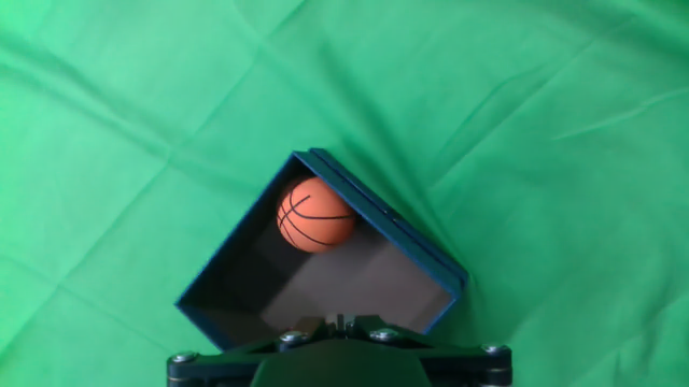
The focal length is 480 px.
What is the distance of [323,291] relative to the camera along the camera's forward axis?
0.408 meters

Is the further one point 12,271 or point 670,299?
point 12,271

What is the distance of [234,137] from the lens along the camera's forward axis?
419mm

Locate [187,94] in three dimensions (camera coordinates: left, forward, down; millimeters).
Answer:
(139, 426, -83)

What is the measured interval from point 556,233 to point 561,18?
0.518 feet

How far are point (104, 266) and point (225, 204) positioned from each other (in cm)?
13.8

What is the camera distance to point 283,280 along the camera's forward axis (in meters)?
0.415

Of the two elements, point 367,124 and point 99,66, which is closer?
point 367,124

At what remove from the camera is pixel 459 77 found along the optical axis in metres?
0.374

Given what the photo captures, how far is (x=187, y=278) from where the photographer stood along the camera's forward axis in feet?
1.445

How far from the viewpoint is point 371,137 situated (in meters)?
0.392

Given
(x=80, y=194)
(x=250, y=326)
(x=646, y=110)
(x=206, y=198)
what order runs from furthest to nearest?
(x=80, y=194) > (x=206, y=198) > (x=250, y=326) > (x=646, y=110)

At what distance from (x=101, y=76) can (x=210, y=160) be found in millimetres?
129

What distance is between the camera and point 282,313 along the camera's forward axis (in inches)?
16.44

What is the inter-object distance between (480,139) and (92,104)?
0.346 m

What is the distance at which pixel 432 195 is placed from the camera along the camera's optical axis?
385 mm

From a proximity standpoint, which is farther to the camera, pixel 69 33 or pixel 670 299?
pixel 69 33

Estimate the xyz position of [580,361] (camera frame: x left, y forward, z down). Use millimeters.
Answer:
(-176, 369, 130)

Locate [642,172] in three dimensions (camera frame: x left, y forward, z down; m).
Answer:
(-0.211, 0.351, -0.012)

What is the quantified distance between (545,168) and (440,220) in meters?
0.087

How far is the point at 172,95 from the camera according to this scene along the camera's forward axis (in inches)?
16.89

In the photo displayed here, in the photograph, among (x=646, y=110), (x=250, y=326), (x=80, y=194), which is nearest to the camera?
(x=646, y=110)

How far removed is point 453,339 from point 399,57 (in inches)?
8.98
